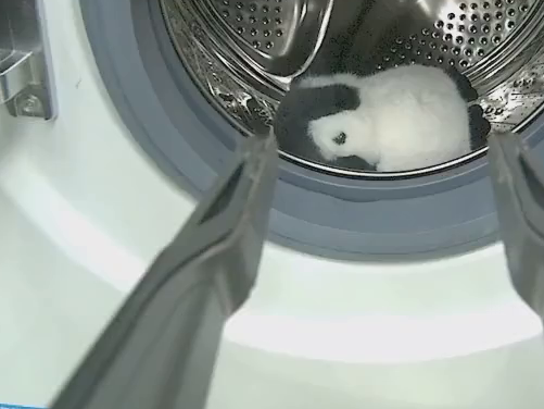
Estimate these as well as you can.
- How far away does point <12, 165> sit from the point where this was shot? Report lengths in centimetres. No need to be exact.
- Roughly 36 cm.
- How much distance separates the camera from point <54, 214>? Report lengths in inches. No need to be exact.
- Its depth is about 15 in.
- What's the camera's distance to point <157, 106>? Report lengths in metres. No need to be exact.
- 0.33 m.
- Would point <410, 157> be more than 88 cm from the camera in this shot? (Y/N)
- N
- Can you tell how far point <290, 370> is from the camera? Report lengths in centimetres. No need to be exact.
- It's roughly 43 cm from the lens.
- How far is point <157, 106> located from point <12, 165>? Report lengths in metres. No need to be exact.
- The distance is about 0.10 m.
